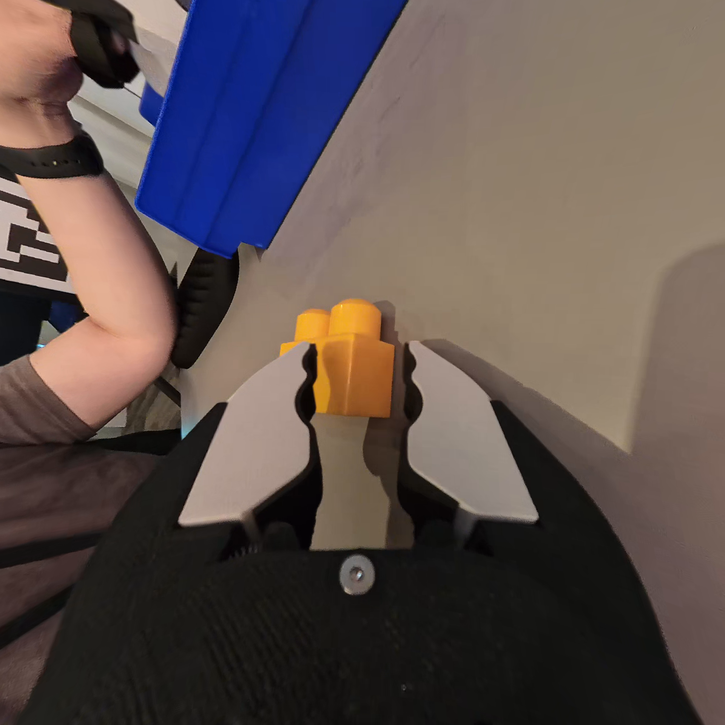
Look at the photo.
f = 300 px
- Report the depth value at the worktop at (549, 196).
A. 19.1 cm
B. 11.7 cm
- B
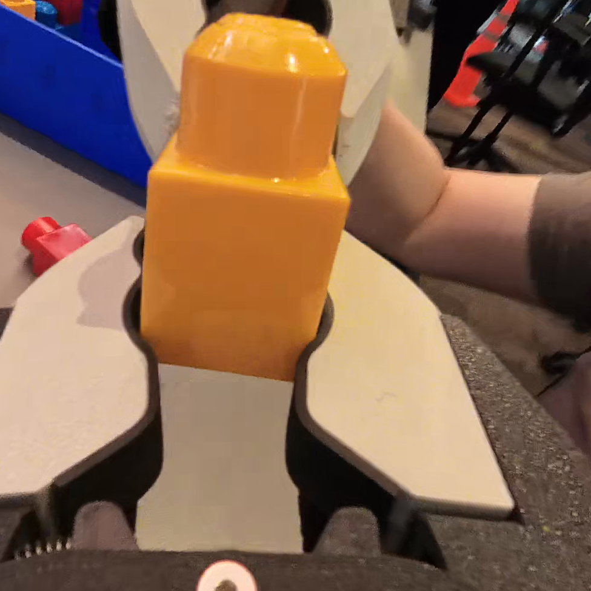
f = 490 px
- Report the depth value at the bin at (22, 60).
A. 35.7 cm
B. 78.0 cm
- A
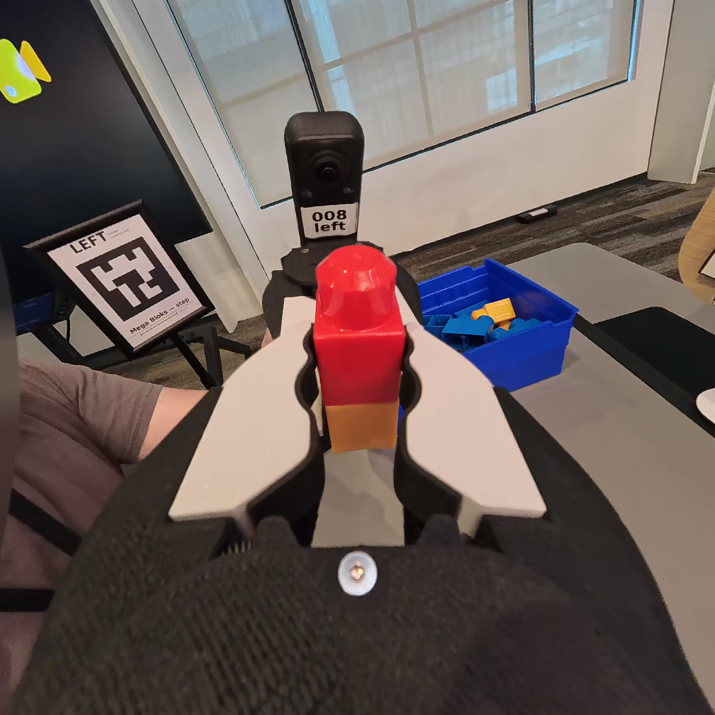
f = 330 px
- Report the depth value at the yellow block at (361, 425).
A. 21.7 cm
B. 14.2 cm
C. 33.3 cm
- B
